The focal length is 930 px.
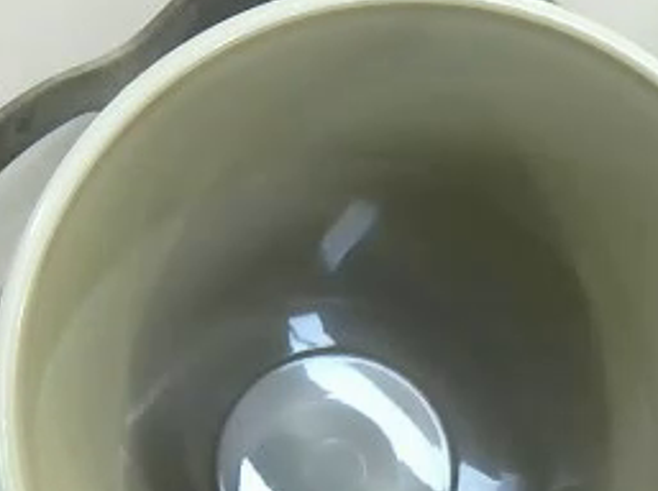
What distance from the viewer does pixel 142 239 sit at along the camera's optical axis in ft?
0.356

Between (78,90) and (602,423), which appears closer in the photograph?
(602,423)

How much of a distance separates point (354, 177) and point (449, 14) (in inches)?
1.54

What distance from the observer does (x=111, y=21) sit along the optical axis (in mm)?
279

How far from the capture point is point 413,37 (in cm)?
9.9

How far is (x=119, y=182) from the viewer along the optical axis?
0.093 metres

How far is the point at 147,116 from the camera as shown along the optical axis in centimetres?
8.9

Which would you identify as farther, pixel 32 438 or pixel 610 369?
pixel 610 369

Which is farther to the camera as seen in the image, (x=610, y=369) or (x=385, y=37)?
(x=610, y=369)

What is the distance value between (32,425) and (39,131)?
16.4cm

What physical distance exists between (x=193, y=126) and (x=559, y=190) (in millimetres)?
48

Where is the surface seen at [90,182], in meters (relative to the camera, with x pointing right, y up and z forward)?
(-0.022, 0.006, 0.086)

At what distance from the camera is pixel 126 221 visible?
10.1cm

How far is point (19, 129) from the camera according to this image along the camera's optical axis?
22.9 cm

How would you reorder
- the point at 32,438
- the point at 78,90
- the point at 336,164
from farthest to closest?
the point at 78,90 → the point at 336,164 → the point at 32,438

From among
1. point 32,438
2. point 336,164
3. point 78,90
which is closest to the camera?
point 32,438

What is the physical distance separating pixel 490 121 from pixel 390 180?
2.2 cm

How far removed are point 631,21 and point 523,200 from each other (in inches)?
7.68

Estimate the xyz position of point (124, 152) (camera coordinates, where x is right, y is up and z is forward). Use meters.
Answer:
(-0.020, 0.009, 0.090)

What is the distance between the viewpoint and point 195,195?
0.376 feet

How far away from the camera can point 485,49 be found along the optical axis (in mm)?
100

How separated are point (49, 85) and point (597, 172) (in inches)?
6.41

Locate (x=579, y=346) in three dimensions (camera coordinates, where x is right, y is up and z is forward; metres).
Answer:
(0.038, -0.015, 0.136)
